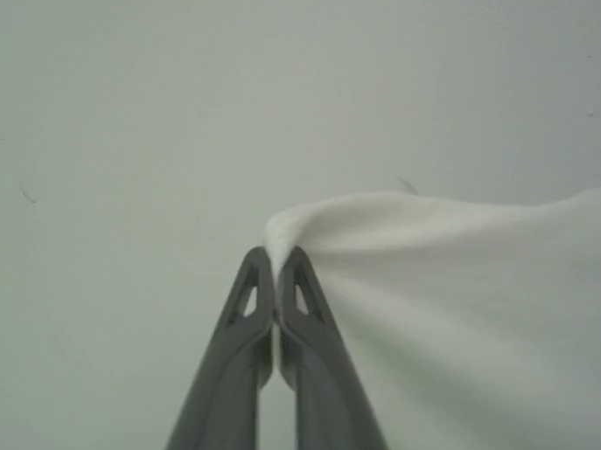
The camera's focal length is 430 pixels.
Prompt: What distance is there between the surface at 177,278 and the surface at 507,83 in m? Format: JSON
Response: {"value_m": 0.222}

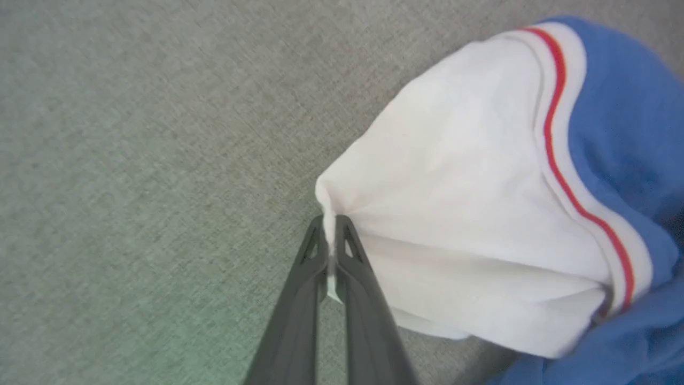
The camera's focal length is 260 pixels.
Prompt: What distance is there between the surface at 372,91 and the surface at 549,234 in m? Format: JSON
Response: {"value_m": 0.104}

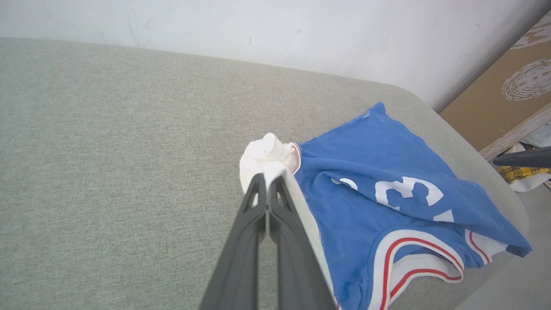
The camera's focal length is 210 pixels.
Prompt: What distance is there between the surface at 370,157 and the surface at 438,84 in m? Format: JSON
Response: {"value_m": 0.902}

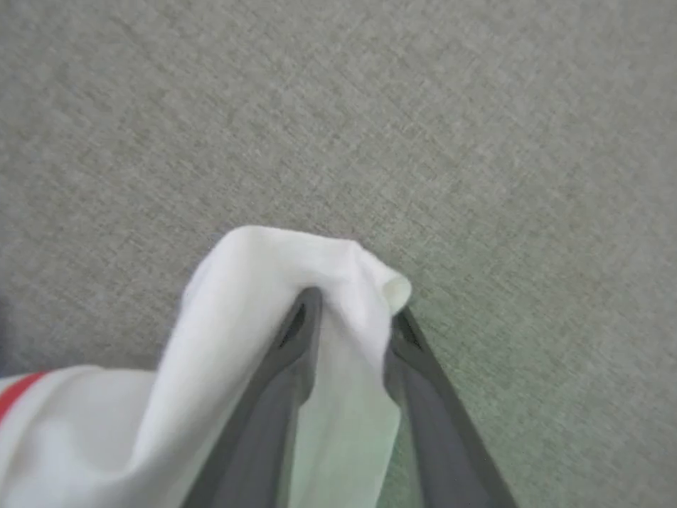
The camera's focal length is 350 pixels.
Prompt: What distance is there between the surface at 75,143 and the surface at 102,88 in m? Format: JSON
Response: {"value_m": 0.015}

